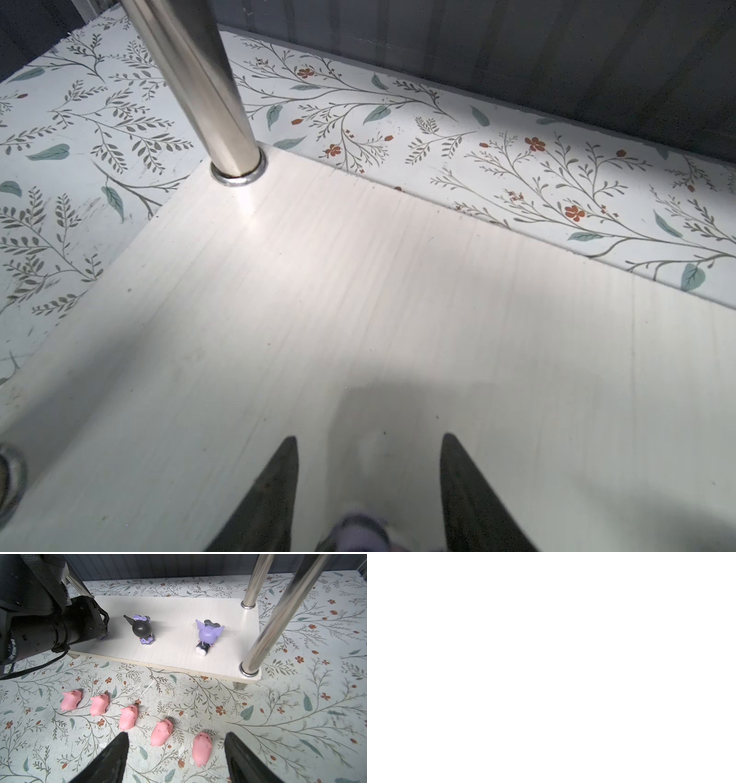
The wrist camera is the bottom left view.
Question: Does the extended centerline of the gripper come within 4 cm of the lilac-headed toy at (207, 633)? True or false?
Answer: False

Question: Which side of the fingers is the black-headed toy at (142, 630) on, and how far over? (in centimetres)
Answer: 6.2 cm left

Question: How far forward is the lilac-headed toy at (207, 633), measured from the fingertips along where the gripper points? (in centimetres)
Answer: 16.5 cm

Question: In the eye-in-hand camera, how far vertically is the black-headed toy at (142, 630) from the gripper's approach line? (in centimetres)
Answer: 3.3 cm up

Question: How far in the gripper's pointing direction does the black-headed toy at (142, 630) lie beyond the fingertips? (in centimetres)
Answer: 18.3 cm

